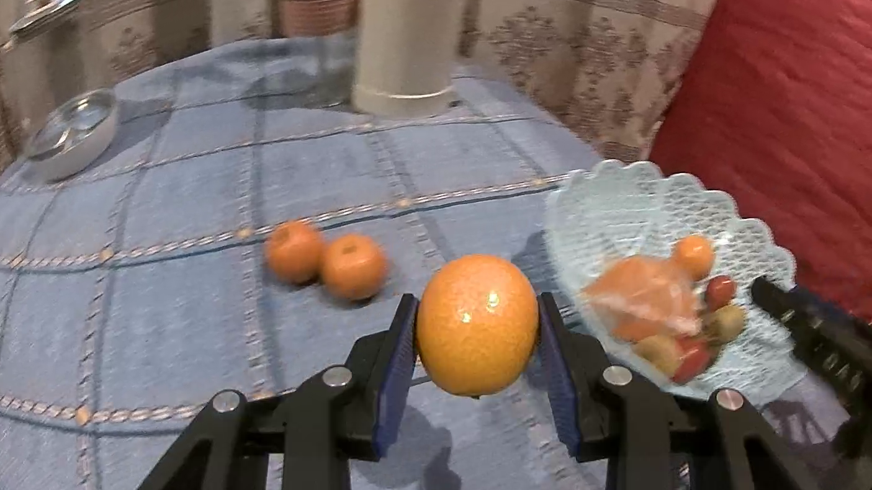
the orange at <475, 321> how wide
I need it in cm.
3.4 centimeters
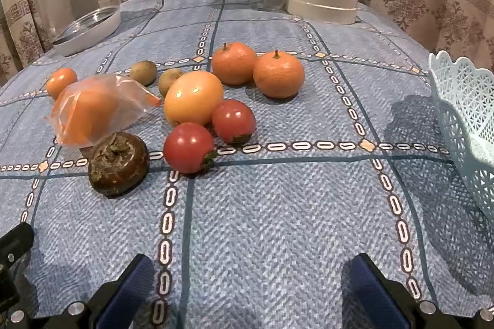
the red tomato at <188, 146> how wide
I need it in cm.
3.0 centimeters
